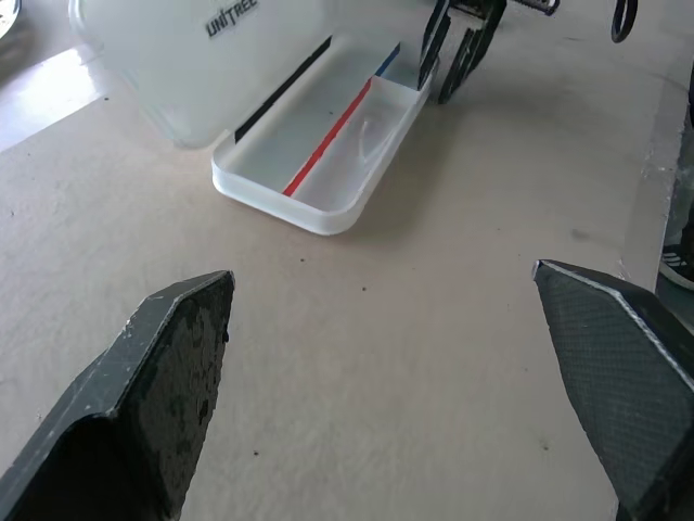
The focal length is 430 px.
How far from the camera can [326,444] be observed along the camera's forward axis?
0.161 m

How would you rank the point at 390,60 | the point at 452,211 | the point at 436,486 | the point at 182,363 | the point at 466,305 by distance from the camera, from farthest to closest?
the point at 390,60, the point at 452,211, the point at 466,305, the point at 436,486, the point at 182,363

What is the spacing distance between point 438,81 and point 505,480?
265 millimetres

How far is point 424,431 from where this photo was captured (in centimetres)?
17.0

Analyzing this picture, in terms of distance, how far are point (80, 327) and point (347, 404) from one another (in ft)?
0.369

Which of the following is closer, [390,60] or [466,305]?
[466,305]

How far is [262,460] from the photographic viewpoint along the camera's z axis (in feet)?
0.507

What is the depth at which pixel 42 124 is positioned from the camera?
0.236 metres

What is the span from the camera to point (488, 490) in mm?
160

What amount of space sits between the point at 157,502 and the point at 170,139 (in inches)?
7.76

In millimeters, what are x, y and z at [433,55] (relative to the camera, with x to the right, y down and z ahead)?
(58, -142, 296)

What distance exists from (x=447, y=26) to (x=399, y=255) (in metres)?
0.177

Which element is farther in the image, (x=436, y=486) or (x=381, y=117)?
(x=381, y=117)

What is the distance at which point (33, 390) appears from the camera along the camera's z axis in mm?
156

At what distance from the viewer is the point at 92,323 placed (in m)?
0.174

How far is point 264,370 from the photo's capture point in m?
0.174

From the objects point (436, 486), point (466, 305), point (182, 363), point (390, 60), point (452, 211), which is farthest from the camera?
point (390, 60)

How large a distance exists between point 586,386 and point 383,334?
0.377ft

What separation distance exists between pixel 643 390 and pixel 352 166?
204 millimetres

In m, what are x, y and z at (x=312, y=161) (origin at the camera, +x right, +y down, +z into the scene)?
(-0.021, -0.057, 0.248)

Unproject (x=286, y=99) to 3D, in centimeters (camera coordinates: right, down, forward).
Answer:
(-4.0, -10.4, 27.6)

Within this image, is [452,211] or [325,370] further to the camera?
[452,211]

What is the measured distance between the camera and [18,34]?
10.90 inches
